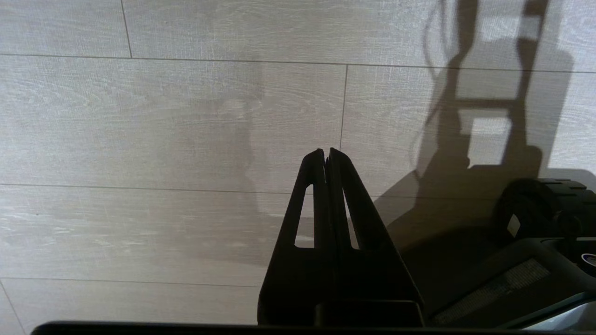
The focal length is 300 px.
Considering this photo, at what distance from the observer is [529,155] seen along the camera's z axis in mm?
446

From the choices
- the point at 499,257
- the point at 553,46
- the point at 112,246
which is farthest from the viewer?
the point at 112,246

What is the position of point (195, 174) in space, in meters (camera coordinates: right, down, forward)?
(-0.161, 0.006, 0.472)

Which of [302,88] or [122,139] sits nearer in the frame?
[302,88]

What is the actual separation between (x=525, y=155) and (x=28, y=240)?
83.9 cm

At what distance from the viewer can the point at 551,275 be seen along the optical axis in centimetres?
26.5

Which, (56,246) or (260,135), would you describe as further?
(56,246)

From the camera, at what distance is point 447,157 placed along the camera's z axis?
451mm

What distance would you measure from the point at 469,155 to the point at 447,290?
0.697 ft

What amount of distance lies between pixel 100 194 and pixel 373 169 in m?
0.441

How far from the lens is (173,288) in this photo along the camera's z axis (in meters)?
0.571

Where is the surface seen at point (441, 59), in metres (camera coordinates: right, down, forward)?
(0.186, -0.146, 0.396)

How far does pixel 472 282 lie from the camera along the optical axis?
31.5 centimetres

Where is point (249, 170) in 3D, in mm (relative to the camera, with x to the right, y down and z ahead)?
(-76, -1, 466)

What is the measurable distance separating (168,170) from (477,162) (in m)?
0.471

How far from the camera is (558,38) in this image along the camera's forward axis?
0.382 meters

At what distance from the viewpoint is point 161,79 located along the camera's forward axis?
41.6cm

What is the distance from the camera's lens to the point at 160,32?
0.391m

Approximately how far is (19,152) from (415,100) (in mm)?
601

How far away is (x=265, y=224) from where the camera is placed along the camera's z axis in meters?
0.505

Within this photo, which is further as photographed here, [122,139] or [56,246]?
[56,246]

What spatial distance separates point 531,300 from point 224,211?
1.325ft

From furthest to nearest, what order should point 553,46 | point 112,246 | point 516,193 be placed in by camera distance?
point 112,246
point 516,193
point 553,46
